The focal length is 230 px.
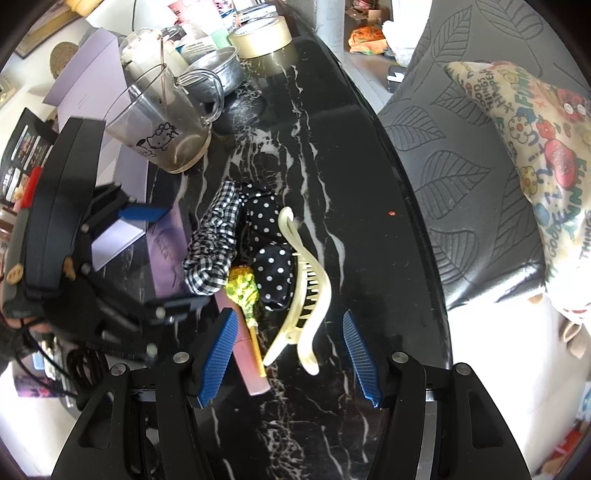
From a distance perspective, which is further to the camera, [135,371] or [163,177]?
[163,177]

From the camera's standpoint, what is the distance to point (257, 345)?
144 millimetres

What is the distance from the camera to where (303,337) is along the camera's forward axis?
13.0 cm

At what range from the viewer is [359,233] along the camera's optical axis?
6.19 inches

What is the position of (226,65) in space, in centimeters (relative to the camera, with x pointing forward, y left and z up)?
(19.8, 7.8, 22.5)

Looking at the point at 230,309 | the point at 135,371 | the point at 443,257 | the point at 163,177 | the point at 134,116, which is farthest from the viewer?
the point at 443,257

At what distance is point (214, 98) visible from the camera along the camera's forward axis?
24.2cm

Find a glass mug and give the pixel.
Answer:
(163, 126)

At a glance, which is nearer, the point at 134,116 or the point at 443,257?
the point at 134,116

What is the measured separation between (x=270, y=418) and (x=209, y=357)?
0.11m

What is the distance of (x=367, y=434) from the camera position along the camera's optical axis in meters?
0.12

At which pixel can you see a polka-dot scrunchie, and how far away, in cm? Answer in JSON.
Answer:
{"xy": [268, 236], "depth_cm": 14.9}

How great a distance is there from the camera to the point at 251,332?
5.78 inches

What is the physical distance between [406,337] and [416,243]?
2.59 inches

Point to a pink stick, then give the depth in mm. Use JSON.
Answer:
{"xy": [246, 355], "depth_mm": 142}

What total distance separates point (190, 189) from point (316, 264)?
0.16m

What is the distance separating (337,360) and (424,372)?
8.4 cm

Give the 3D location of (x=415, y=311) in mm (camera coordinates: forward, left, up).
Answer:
(133, -84, -40)

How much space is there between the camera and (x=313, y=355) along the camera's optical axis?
0.13m

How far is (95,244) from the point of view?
7.77 inches

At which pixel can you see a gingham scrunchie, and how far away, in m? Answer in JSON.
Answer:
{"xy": [212, 244], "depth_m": 0.149}
